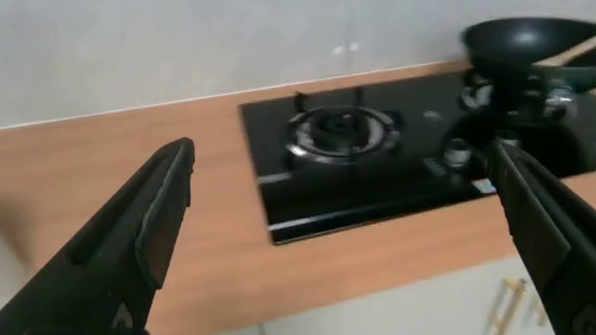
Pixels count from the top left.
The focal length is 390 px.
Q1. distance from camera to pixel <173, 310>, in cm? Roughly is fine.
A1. 45 centimetres

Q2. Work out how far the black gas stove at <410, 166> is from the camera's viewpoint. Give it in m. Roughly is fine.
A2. 0.64 metres

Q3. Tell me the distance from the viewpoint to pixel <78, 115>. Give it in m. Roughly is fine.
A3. 0.88 metres

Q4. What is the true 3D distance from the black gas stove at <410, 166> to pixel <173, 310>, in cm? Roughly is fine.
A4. 42 centimetres

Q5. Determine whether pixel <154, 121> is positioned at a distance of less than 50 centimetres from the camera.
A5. No

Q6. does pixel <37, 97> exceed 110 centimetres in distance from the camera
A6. No

